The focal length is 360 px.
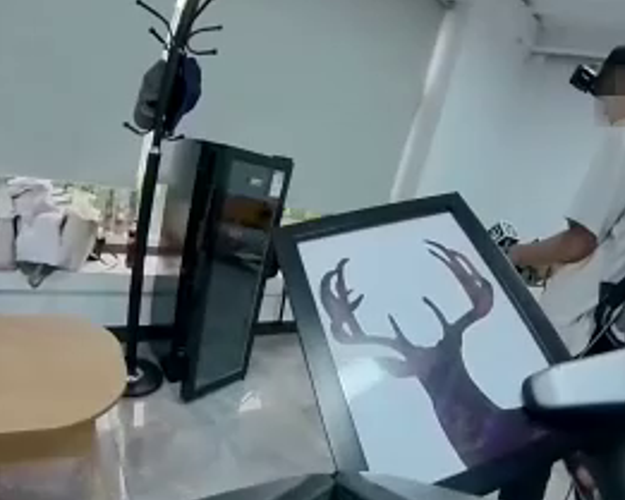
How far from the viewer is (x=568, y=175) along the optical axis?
2502 millimetres

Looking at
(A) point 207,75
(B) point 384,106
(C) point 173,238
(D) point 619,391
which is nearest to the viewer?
(D) point 619,391

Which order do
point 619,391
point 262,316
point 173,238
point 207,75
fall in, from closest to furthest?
1. point 619,391
2. point 173,238
3. point 207,75
4. point 262,316

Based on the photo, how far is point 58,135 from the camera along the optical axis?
1441 mm

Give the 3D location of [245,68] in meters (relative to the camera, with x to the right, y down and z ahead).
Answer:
(-0.347, -0.945, 1.784)

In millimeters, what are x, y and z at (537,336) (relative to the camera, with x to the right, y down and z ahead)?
(134, 49, 189)

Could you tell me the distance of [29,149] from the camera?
54.65 inches

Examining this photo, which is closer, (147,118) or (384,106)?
(147,118)

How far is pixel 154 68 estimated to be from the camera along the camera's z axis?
1.224 metres

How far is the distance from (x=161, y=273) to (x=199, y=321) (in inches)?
16.35

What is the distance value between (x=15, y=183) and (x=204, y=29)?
1.013 metres

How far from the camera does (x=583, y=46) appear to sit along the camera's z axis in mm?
2335

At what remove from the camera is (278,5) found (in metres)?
1.754

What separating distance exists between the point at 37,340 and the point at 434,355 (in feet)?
3.529

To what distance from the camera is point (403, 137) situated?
100.60 inches

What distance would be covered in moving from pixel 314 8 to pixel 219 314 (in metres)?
1.721

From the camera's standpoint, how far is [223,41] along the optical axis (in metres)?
1.683

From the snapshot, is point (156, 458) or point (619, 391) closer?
point (619, 391)

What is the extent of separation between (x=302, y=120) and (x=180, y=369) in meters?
1.494

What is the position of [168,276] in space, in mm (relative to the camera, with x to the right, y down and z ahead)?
(-630, 108, 1529)

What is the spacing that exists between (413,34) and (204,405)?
8.522 ft

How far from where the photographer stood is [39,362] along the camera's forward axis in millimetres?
770

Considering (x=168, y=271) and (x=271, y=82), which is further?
(x=271, y=82)
